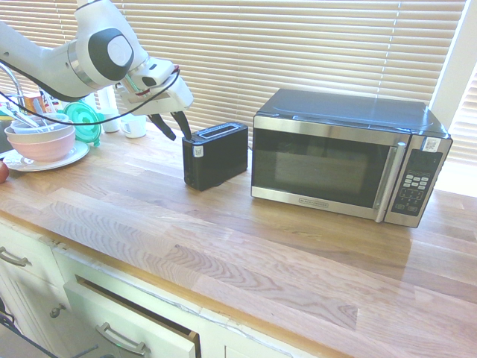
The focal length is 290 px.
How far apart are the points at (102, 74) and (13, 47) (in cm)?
13.4
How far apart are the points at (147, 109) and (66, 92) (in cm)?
19.2
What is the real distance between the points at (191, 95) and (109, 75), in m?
0.185
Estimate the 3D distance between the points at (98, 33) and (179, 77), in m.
0.179
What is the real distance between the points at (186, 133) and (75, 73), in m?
0.285
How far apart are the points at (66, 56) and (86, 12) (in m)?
0.091
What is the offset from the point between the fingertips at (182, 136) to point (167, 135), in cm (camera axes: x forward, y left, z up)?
0.1, 4.0, 0.4
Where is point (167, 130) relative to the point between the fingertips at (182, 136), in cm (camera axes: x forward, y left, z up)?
-0.4, 3.9, 1.7
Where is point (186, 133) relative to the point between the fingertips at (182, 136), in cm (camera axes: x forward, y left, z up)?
-3.9, -1.9, 0.2
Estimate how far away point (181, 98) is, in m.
0.642
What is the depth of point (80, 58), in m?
0.508
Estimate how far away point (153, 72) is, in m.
0.611
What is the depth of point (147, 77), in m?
0.613
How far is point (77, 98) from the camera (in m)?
0.588
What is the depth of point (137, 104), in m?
0.724
